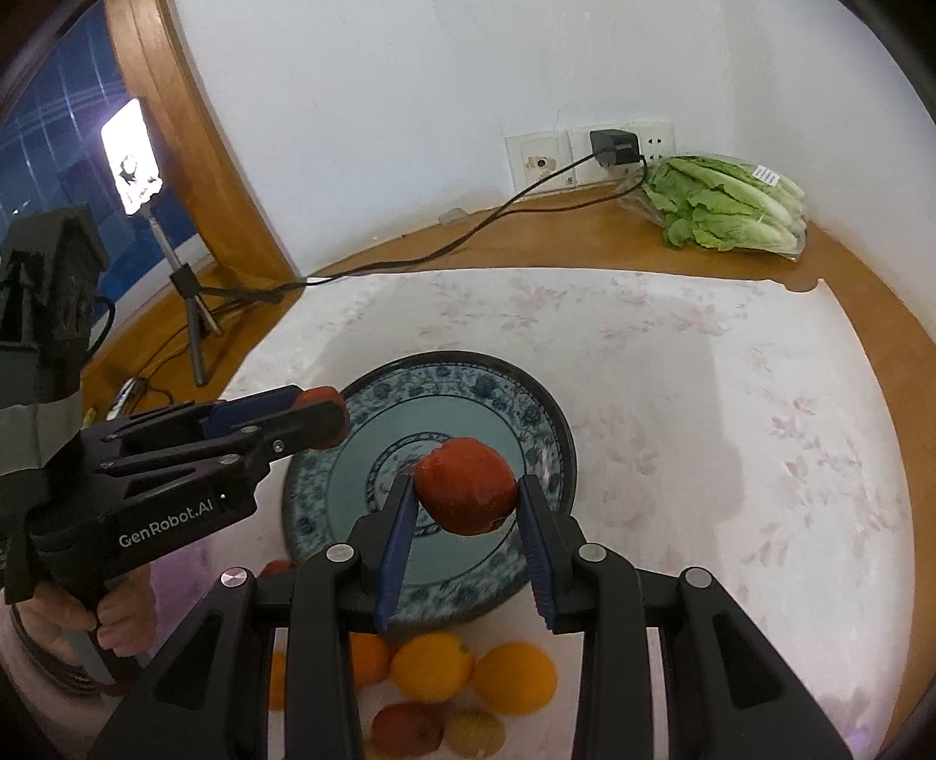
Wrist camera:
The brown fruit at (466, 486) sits 0.11 m from the camera.
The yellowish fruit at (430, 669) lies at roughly 0.12 m from the camera.
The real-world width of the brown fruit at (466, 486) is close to 0.03 m.
